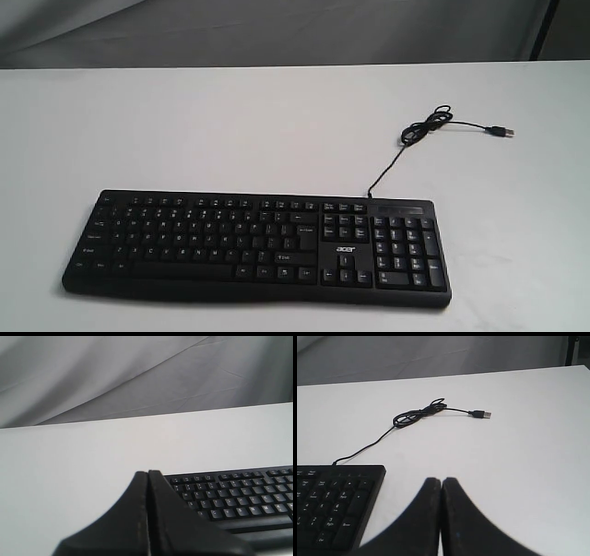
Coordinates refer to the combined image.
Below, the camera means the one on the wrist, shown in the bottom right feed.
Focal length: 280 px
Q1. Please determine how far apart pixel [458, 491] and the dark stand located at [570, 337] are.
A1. Roughly 110.7 cm.

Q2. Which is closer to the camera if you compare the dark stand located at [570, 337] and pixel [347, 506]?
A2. Pixel [347, 506].

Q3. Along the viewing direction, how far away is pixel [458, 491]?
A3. Roughly 10.1 cm.

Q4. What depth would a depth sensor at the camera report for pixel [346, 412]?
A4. Roughly 55.9 cm.

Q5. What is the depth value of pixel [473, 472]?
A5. Roughly 39.4 cm.

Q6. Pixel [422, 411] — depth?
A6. Roughly 52.4 cm.

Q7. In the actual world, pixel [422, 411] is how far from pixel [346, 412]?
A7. Roughly 16.0 cm.

